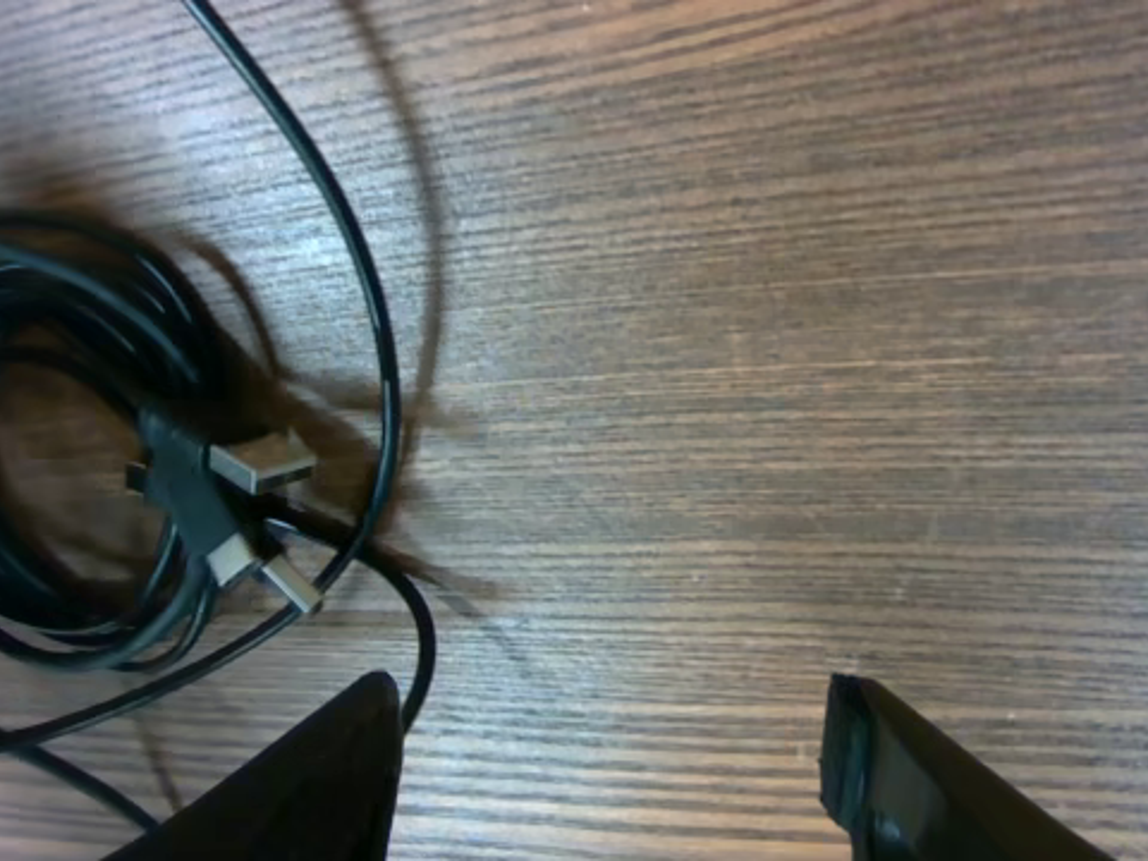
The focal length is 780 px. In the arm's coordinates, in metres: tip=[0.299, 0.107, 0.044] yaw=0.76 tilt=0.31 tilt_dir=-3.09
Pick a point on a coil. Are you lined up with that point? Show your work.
Coil: pixel (32, 479)
Going straight down, the gripper lands at: (694, 547)
Offset right in the picture ≈ -0.165 m
Offset up in the picture ≈ -0.001 m
Picture right, in the arm's axes = (cos(yaw), sin(yaw)) = (cos(0.76), sin(0.76)) = (0.725, 0.689)
Picture up, in the arm's axes = (-sin(yaw), cos(yaw)) = (-0.689, 0.725)
Move = offset right * picture right + offset up * picture up = -0.165 * (0.725, 0.689) + (-0.001) * (-0.689, 0.725) = (-0.119, -0.114) m
New position = tip + move = (0.299, 0.107) + (-0.119, -0.114) = (0.180, -0.007) m
Distance to move = sqrt((-0.119)^2 + (-0.114)^2) = 0.165 m
Lined up (within 0.02 m)? 0.165 >= 0.02, so no
